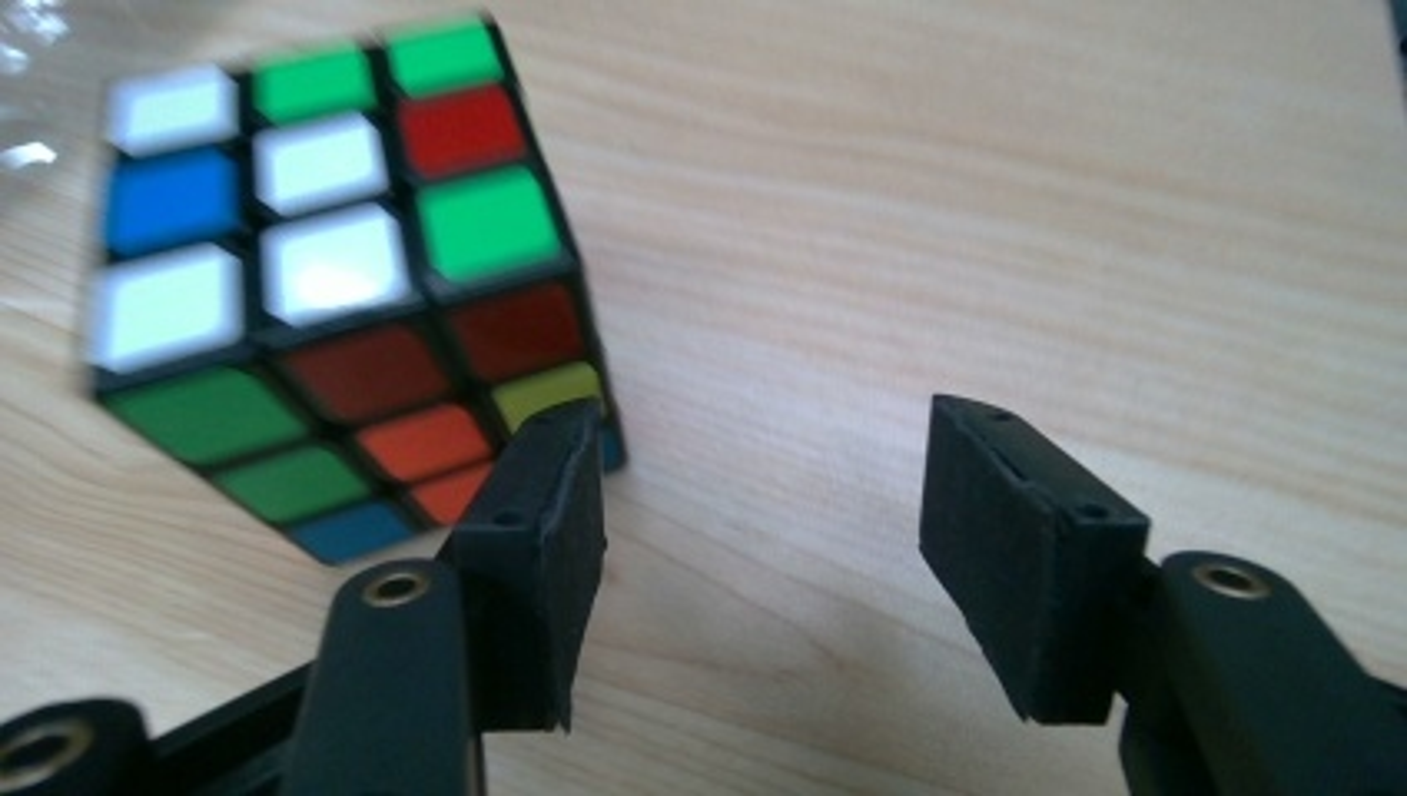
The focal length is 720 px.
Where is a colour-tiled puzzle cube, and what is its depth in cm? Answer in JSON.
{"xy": [340, 323], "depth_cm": 8.3}
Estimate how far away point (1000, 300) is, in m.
0.16
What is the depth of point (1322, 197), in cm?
17.2
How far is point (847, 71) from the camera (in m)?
0.20
